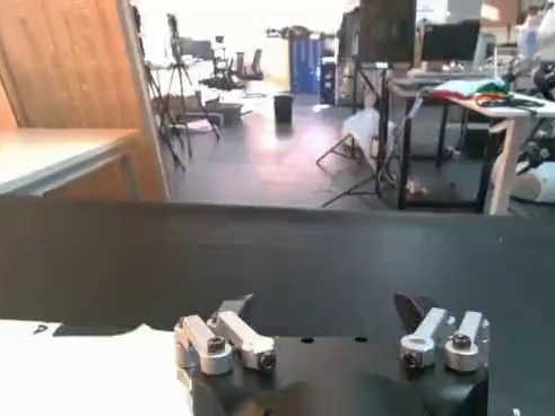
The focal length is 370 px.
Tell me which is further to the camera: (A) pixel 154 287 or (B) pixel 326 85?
(B) pixel 326 85

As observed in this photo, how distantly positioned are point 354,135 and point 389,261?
3.041 m

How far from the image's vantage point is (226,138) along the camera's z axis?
15.420 ft

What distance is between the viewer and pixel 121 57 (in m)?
1.428

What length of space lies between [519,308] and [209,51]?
249.32 inches

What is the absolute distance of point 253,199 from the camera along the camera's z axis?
284.4 centimetres

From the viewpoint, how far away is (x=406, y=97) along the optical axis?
215.1 centimetres

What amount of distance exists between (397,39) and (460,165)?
184.3 cm

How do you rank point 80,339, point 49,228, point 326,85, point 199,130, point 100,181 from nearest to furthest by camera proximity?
point 80,339 → point 49,228 → point 100,181 → point 199,130 → point 326,85

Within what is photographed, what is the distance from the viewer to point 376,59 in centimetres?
213.3

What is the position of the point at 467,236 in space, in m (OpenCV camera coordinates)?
(0.268, 0.040, 0.496)

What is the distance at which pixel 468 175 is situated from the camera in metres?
3.127

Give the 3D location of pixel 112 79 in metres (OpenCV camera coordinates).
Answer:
(-0.624, -0.487, 1.458)

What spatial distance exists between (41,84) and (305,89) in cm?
557.0

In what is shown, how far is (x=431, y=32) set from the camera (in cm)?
376.0

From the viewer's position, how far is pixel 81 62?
1.432 meters

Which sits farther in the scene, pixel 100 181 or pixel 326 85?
pixel 326 85

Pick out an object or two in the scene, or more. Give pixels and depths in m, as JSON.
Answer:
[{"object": "shirt", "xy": [46, 369], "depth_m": 0.318}]
